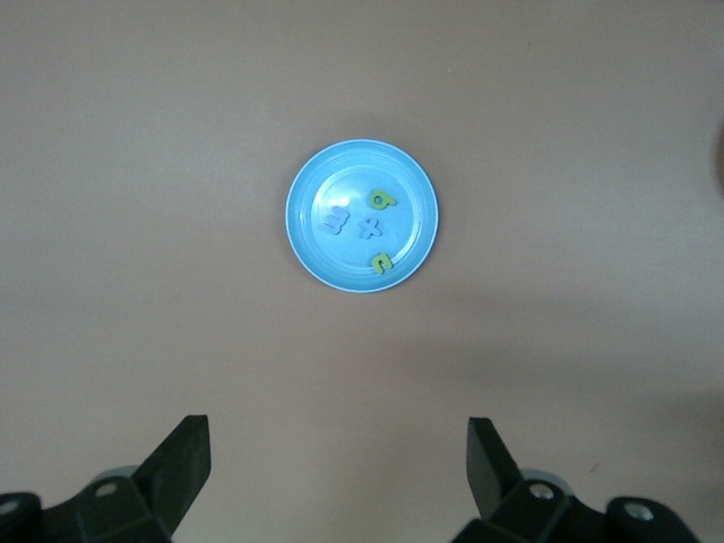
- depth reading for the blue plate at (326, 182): 58 cm
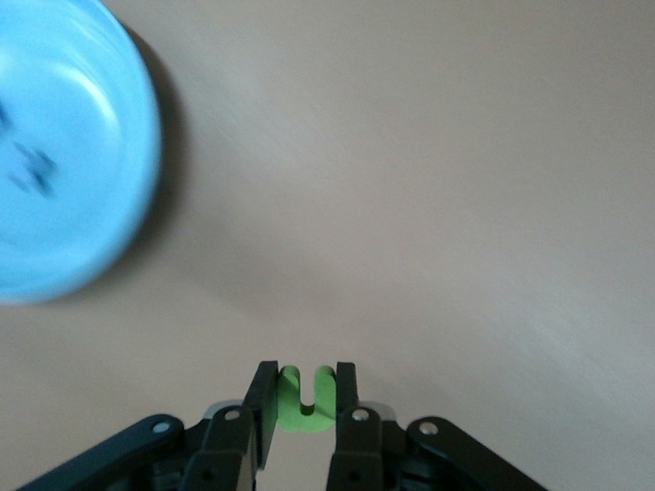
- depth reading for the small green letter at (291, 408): 15 cm
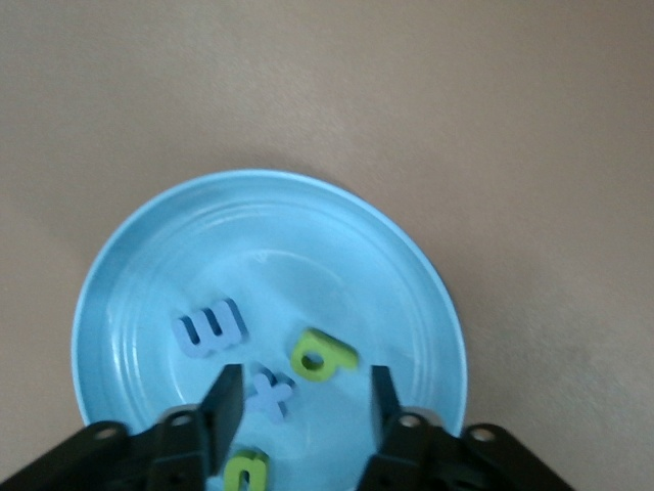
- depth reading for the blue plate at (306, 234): 20 cm
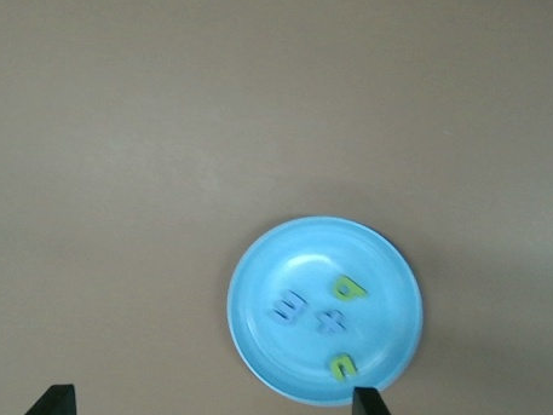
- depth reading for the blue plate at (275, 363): 51 cm
